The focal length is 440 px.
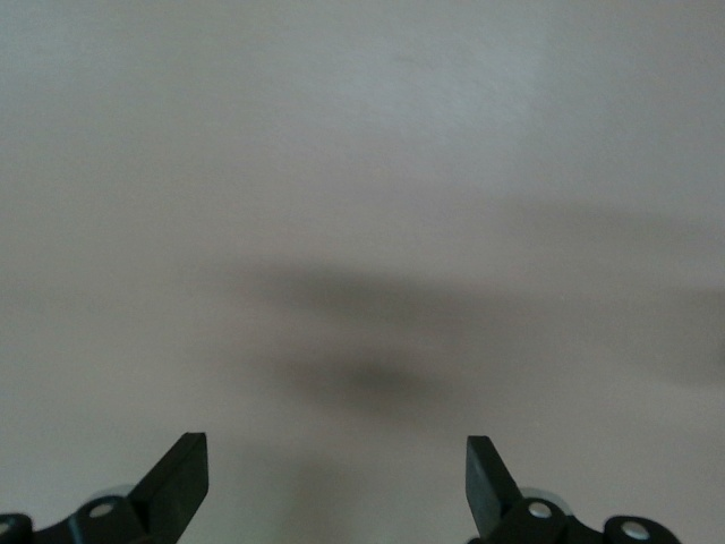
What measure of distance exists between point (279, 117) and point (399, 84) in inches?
3.80

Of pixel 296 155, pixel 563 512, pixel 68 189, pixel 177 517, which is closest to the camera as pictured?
pixel 563 512

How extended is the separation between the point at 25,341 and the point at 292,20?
380 mm

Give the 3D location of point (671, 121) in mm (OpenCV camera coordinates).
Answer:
(222, -113, 317)

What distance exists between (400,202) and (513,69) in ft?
0.42

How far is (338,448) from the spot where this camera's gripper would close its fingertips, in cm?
26.0

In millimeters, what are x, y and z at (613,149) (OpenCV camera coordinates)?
(185, -95, 325)

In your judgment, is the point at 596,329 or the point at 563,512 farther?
the point at 596,329

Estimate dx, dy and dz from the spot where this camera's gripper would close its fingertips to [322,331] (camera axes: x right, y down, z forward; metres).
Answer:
(-0.028, -0.015, 0.217)

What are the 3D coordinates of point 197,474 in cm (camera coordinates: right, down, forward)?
(-5.5, 6.5, 14.2)

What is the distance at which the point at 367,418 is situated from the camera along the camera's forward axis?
395 mm

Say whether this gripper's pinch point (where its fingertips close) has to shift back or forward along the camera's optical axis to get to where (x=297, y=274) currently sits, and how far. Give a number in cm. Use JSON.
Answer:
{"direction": "forward", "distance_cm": 20.8}

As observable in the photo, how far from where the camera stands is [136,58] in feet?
1.13

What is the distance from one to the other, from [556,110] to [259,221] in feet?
0.81

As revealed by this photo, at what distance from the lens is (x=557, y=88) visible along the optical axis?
1.049 feet

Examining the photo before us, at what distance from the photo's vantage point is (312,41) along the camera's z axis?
0.33 m

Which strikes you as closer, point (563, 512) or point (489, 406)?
point (563, 512)

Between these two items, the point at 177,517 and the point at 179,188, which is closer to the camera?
the point at 177,517

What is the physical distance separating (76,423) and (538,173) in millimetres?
483

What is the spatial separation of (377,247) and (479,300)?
0.10 m

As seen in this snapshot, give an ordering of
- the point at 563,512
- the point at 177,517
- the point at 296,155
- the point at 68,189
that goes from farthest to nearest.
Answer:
the point at 68,189 → the point at 296,155 → the point at 177,517 → the point at 563,512

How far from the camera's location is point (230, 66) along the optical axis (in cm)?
34.0

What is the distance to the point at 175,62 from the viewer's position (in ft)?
1.13

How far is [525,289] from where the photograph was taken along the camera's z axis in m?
0.35

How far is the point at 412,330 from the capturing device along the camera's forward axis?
1.222 ft

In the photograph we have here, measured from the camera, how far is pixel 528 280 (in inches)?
13.90

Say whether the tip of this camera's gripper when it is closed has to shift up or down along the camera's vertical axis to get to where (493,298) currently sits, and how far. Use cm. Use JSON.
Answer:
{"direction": "up", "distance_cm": 4.4}
